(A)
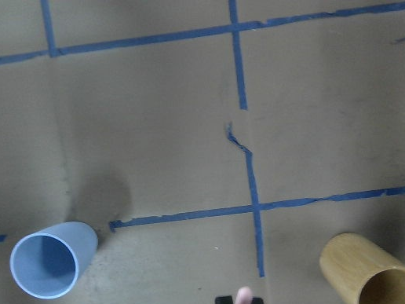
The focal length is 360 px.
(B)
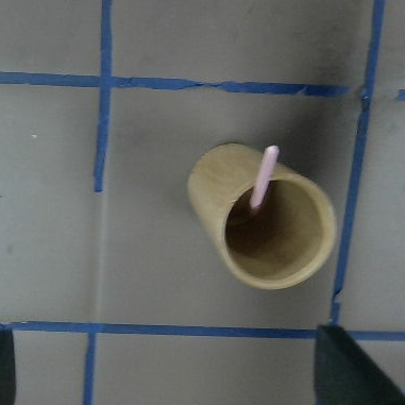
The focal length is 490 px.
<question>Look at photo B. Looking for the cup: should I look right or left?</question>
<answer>Right</answer>
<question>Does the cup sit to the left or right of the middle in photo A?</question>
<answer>Left</answer>
